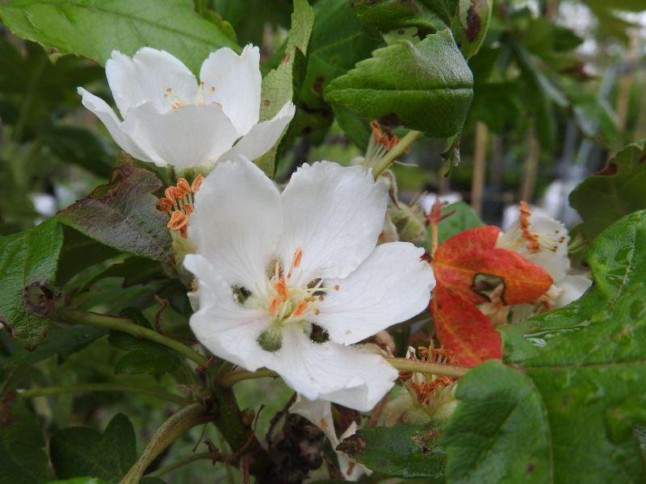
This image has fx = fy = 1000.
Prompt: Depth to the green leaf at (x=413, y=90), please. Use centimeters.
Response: 15.8 centimeters.

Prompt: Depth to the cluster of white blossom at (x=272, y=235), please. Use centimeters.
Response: 16.1 centimeters.

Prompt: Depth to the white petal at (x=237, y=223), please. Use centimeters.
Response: 15.5 centimeters.

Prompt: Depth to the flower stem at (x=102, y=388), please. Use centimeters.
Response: 18.8 centimeters.

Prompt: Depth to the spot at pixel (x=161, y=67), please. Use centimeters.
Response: 17.6 centimeters.

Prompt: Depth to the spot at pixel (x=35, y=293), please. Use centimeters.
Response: 15.5 centimeters.

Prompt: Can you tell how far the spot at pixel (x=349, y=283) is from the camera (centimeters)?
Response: 16.3 centimeters.

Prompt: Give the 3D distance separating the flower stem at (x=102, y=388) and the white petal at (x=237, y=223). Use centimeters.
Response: 5.3 centimeters.

